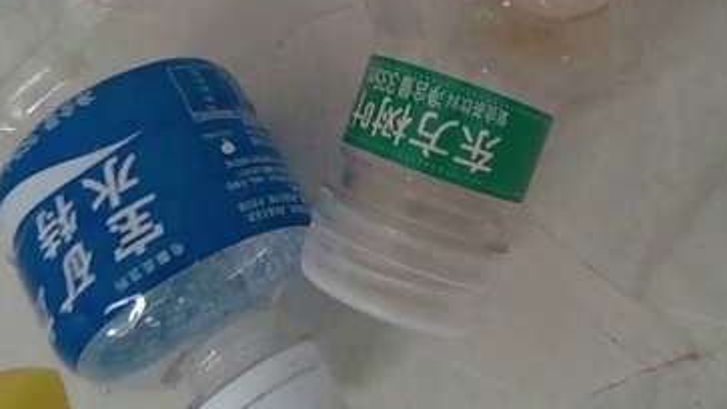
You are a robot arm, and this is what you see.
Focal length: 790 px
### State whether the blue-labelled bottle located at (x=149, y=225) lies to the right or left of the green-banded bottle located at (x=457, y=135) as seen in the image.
left

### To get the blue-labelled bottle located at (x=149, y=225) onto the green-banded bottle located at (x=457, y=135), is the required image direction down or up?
up

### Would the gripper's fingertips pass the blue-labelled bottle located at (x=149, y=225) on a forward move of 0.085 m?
yes

